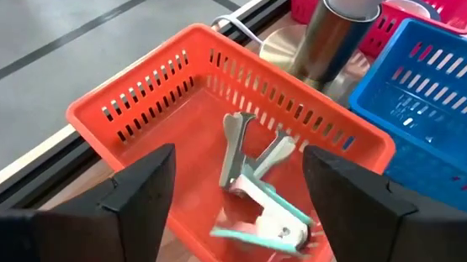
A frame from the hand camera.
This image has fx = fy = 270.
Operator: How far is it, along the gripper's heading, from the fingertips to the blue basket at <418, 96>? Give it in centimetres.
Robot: 13.0 cm
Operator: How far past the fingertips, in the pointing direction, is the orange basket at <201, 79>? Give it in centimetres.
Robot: 13.0 cm
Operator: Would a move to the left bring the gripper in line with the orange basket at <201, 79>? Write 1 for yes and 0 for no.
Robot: 1
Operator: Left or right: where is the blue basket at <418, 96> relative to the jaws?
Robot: right
